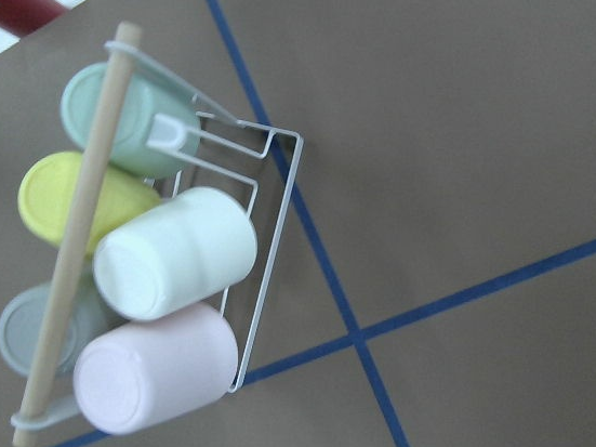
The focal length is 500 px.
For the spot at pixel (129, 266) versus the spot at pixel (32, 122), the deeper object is the spot at pixel (32, 122).
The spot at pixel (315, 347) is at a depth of 41.4 centimetres.
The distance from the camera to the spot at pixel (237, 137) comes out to 44.2 centimetres.
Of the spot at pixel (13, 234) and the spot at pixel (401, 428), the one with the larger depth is the spot at pixel (13, 234).
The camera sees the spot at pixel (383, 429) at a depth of 39.6 centimetres.
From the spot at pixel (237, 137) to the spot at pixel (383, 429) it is 27.0 centimetres.
